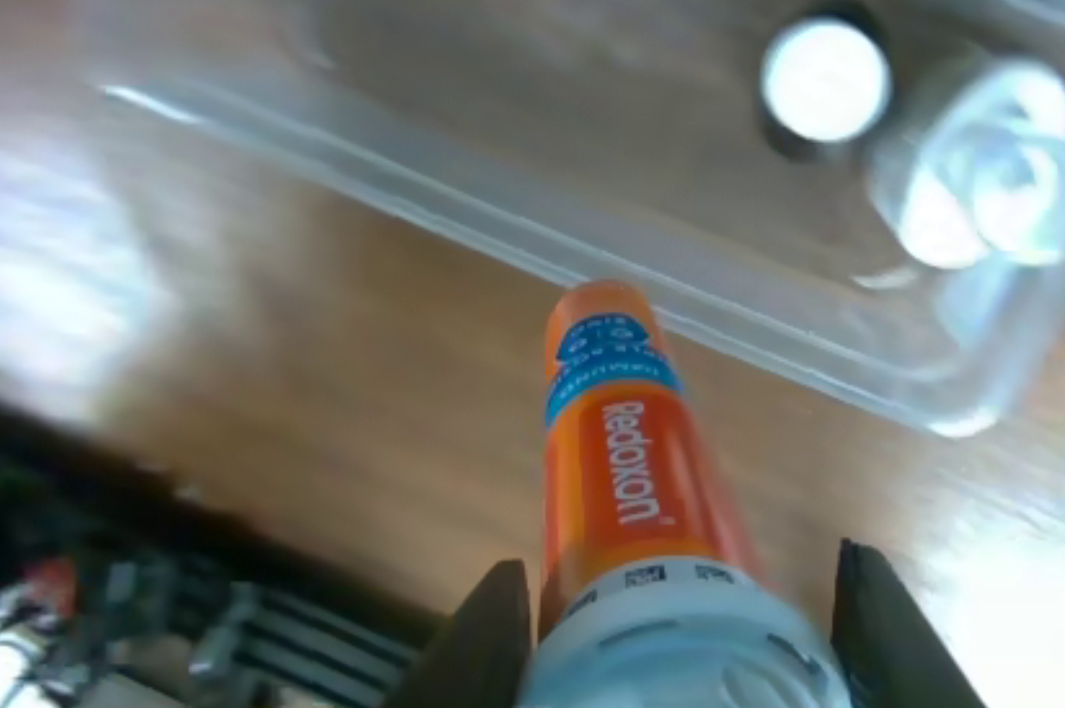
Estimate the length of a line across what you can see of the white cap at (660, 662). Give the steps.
Actual span: about 2.8 cm
Endpoints: (533, 662), (833, 662)
Span in the image = 833 - 533 = 300 px
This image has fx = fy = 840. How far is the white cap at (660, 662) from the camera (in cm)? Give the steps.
Depth = focal length * actual span / span in the image = 840 * 2.8 / 300 = 7.8 cm
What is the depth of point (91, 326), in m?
0.418
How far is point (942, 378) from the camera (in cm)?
35.2
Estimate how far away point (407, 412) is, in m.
0.400
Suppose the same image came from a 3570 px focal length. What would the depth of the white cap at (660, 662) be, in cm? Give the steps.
Depth = focal length * actual span / span in the image = 3570 * 2.8 / 300 = 33.3 cm
